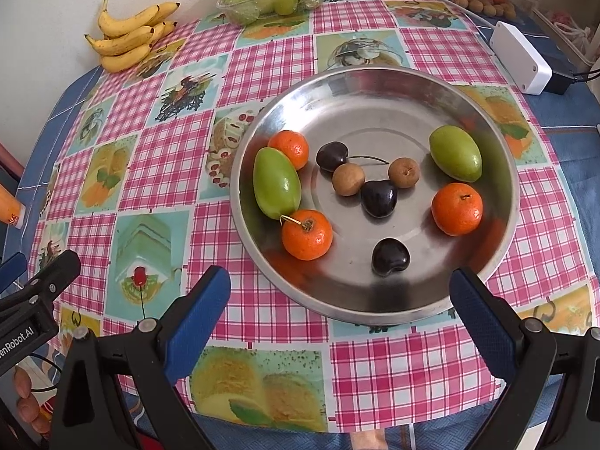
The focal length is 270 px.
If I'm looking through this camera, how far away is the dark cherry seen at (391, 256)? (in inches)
It's about 7.3 inches away.
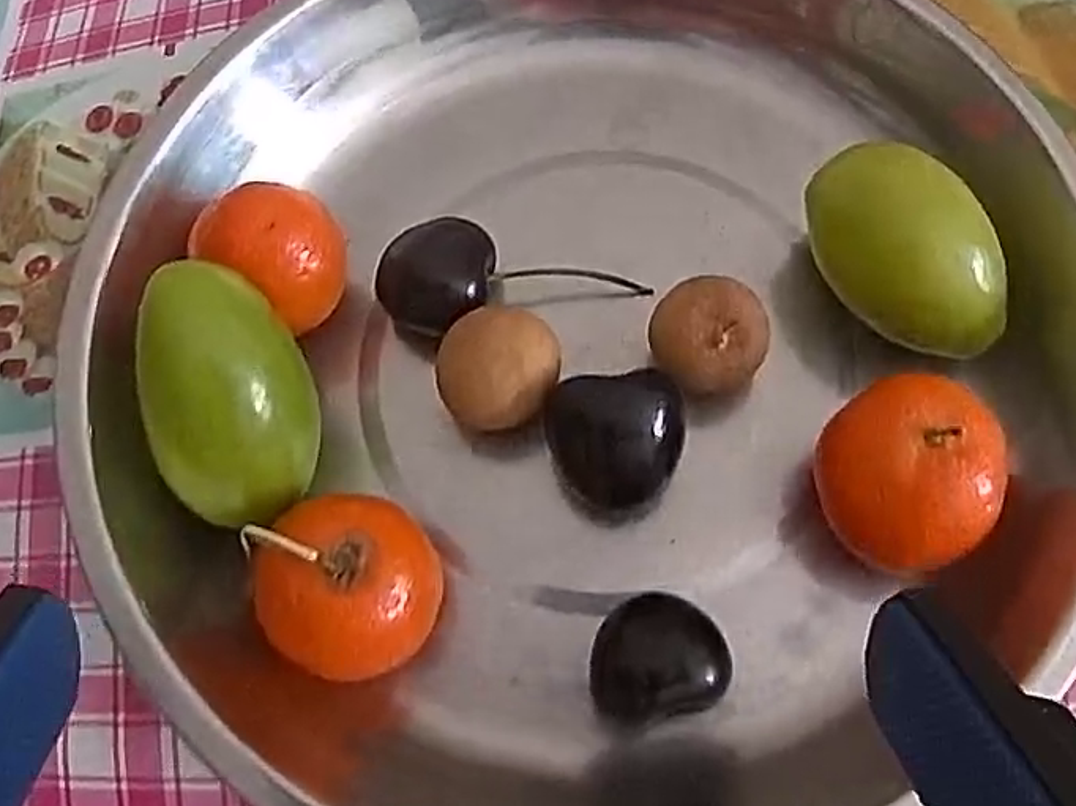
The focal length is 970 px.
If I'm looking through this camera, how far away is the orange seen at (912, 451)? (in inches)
It's about 6.7 inches away.
